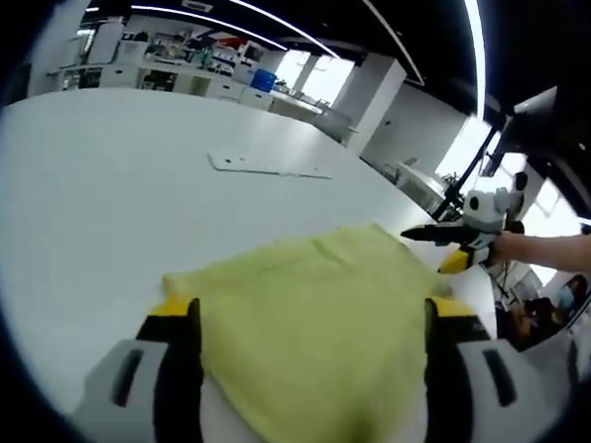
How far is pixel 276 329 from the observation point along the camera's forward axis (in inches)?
5.90

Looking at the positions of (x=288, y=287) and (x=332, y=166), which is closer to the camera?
(x=288, y=287)

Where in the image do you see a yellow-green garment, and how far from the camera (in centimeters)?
[314, 319], 17.2 centimeters

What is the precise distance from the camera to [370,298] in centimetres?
22.0

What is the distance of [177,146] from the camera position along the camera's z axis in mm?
314

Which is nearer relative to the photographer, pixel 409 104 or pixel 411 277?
pixel 411 277

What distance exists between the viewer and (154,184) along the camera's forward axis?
21.8 cm

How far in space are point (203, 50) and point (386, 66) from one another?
4.638 meters

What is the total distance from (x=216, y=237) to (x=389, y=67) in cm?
461.3

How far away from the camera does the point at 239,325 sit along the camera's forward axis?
0.458 feet

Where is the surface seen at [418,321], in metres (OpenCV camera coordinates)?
(0.159, 0.135, 0.217)

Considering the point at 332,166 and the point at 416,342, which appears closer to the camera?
the point at 416,342

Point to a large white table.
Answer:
[95, 180]

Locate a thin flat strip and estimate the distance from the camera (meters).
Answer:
(270,167), 0.386 meters

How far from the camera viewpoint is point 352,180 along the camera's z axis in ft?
1.827

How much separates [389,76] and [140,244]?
184.58 inches

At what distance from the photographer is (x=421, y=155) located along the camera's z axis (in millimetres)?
3924

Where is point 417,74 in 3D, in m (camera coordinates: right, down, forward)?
(2.580, -3.165, 3.083)

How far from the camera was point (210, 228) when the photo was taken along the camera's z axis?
0.695 ft

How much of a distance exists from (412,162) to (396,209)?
2923 mm
